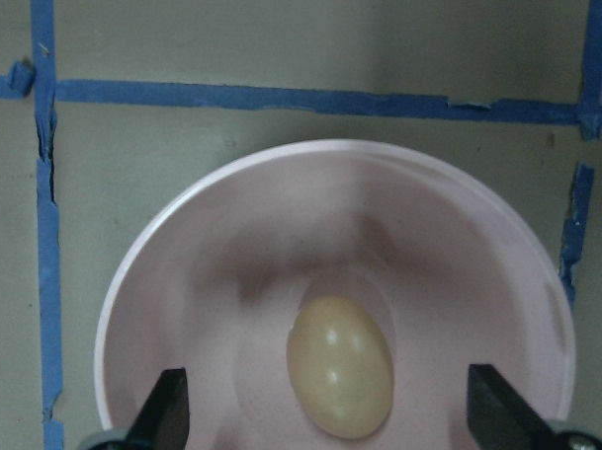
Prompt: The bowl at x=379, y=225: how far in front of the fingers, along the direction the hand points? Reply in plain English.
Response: Only counting the approach direction, the bowl is forward of the fingertip plane by 1.5 inches.

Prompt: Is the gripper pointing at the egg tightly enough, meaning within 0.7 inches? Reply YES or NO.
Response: YES.

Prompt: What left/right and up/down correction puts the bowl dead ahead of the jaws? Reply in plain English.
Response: The in-plane displacement between the gripper axis and the bowl amounts to 1.0 inches to the right and 1.9 inches up.

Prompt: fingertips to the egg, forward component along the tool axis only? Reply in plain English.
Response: The fingertips would draw even with the egg after a forward move of 0.8 inches.

